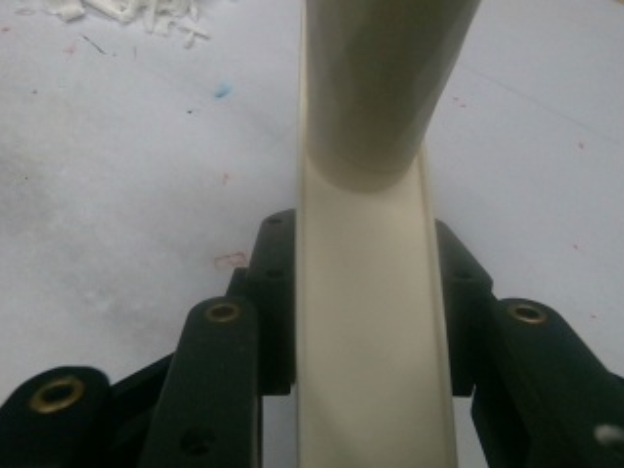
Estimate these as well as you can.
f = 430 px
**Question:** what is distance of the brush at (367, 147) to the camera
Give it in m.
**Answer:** 0.083

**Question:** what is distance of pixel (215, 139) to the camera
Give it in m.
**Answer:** 0.223

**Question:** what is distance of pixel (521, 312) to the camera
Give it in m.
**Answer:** 0.073

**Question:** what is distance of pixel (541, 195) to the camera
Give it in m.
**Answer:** 0.222

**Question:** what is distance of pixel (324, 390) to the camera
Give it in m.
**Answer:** 0.072

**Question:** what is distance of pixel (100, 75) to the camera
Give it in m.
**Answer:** 0.239

